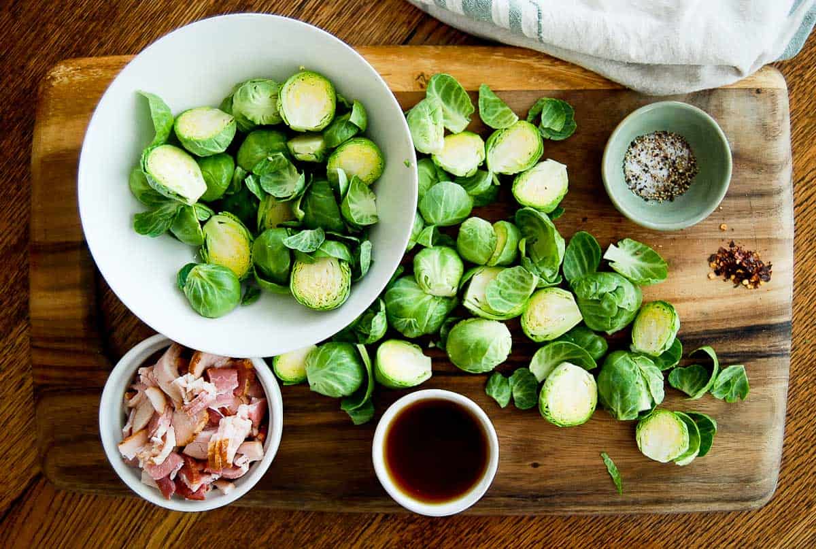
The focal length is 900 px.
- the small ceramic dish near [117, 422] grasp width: 11.1 centimetres
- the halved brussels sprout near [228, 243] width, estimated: 3.2 centimetres
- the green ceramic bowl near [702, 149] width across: 8.2 centimetres
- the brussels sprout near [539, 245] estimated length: 5.0 centimetres
